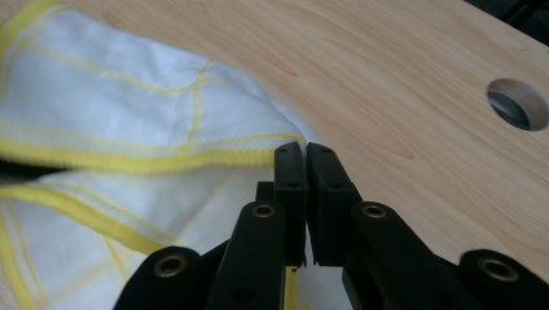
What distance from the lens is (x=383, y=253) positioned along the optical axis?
2.23 inches

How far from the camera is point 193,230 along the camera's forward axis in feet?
0.46

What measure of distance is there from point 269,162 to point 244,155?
13 millimetres

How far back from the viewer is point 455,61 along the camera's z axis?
23.1 cm

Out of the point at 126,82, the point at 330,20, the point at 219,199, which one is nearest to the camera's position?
the point at 219,199

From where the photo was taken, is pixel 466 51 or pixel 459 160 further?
pixel 466 51

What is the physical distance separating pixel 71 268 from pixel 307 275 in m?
0.10

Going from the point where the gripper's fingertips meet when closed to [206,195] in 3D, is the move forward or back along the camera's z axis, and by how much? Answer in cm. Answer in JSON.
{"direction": "forward", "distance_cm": 3.9}

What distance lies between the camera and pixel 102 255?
0.12 metres

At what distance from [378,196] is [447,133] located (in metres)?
0.08

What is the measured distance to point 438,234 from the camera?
0.542 ft

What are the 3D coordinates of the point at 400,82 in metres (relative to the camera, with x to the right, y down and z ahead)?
(0.097, -0.056, 0.215)

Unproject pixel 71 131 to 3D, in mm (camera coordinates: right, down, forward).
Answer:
(-109, -13, 150)

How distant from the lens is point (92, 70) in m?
0.17

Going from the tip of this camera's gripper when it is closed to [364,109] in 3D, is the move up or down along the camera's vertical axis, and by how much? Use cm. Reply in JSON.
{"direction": "up", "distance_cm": 3.9}

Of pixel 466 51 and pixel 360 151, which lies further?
pixel 466 51

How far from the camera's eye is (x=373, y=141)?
189 millimetres

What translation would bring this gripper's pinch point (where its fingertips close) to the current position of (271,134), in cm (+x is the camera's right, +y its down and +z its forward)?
(-1.0, -1.6, 2.1)

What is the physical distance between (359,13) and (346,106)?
0.10 metres

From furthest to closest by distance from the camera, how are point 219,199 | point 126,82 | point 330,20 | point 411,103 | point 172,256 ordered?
point 330,20 → point 411,103 → point 126,82 → point 219,199 → point 172,256

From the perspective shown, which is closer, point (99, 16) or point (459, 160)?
point (459, 160)

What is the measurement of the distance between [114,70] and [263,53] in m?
0.10

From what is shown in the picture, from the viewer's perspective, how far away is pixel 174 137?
0.16 m

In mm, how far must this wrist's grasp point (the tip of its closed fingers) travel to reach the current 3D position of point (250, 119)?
46

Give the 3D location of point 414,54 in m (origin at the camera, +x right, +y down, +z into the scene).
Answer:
(0.115, -0.082, 0.229)

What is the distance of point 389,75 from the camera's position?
216 mm

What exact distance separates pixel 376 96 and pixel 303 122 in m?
0.06
